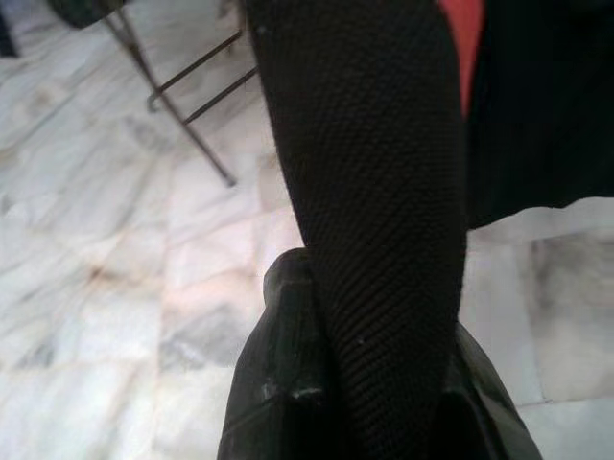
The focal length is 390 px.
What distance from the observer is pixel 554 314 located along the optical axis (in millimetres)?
769

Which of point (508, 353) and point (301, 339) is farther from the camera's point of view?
point (508, 353)

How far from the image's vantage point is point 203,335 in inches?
35.48

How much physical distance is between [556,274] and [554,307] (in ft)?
0.248

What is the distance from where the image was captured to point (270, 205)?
1.069 m

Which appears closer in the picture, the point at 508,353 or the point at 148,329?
the point at 508,353

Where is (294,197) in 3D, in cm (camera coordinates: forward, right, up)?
(6.2, -0.3, 0.5)

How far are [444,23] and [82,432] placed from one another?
106.7cm

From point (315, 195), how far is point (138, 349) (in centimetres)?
100.3

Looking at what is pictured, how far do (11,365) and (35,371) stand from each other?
9.2 cm

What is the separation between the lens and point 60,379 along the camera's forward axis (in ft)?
3.066

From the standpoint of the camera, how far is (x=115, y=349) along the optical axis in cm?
94.0

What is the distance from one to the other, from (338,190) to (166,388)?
935 mm

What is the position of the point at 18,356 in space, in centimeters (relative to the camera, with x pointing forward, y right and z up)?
(100.9, -76.3, -33.5)

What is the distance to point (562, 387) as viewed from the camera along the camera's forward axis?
0.686 m

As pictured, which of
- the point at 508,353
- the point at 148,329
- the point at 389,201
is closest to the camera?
the point at 389,201

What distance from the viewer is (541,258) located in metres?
0.835

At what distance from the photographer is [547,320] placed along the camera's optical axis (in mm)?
765

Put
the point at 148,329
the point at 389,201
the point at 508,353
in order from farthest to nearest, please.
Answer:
1. the point at 148,329
2. the point at 508,353
3. the point at 389,201

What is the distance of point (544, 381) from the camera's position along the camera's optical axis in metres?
0.698

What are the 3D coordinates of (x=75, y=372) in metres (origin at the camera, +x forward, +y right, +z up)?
(0.935, -0.571, -0.348)

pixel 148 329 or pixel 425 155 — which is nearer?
pixel 425 155

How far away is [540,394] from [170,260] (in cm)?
89.3
